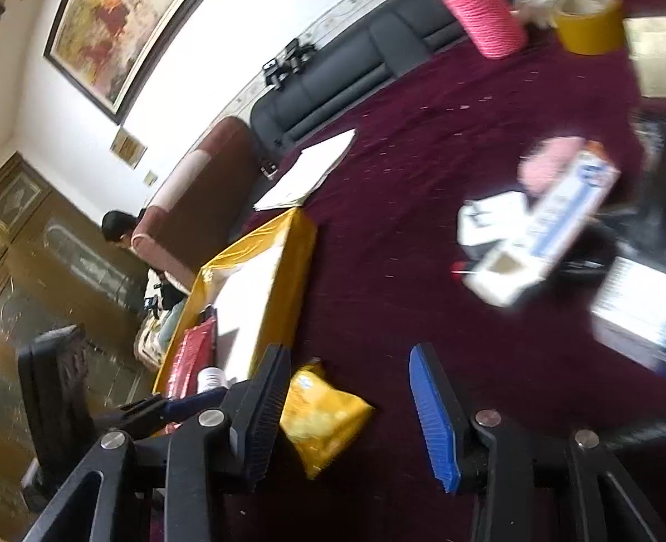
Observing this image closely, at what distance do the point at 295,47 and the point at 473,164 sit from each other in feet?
4.889

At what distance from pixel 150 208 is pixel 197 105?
2.860 ft

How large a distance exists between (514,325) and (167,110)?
7.498 feet

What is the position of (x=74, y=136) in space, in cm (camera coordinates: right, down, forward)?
(-211.8, -107.0, 204.1)

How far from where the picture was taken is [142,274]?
302.4 centimetres

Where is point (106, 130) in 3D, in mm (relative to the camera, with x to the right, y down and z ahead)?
(-1690, -1027, 1981)

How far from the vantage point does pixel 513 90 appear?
12.64 inches

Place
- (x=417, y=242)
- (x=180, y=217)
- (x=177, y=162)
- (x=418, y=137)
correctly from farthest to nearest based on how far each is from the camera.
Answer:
(x=177, y=162) → (x=180, y=217) → (x=418, y=137) → (x=417, y=242)

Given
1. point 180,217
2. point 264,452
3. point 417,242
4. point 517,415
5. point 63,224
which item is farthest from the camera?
point 63,224

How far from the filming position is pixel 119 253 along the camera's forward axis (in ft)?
9.414

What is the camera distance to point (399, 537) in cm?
15.2

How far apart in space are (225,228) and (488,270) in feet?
4.943

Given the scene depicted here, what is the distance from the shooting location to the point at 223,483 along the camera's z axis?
6.5 cm

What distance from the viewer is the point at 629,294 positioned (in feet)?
0.373

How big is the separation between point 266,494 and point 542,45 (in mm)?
606

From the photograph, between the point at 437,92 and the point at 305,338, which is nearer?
the point at 305,338

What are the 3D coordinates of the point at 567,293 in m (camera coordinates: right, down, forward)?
(0.140, 0.014, 0.170)

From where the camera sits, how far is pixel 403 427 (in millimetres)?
200

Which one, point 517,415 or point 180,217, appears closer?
point 517,415

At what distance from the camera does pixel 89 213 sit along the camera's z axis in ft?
8.763

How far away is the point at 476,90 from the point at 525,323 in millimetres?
339

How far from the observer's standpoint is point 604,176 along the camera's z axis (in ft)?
0.544

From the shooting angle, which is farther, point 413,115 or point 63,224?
point 63,224
